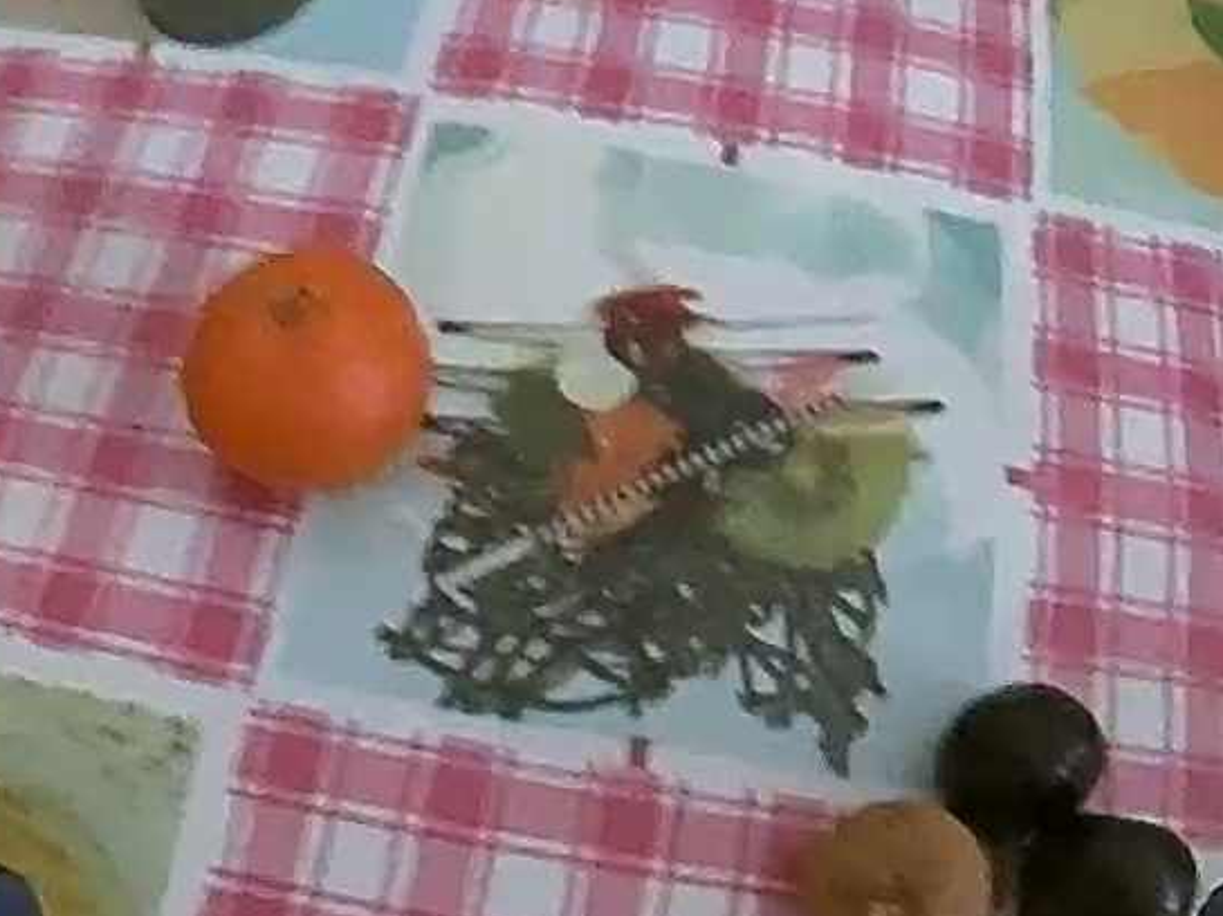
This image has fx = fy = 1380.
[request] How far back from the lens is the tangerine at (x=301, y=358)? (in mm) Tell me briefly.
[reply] From where the picture was taken, the tangerine at (x=301, y=358) is about 202mm away.
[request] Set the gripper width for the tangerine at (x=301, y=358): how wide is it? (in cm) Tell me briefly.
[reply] The real-world width of the tangerine at (x=301, y=358) is close to 3.9cm.
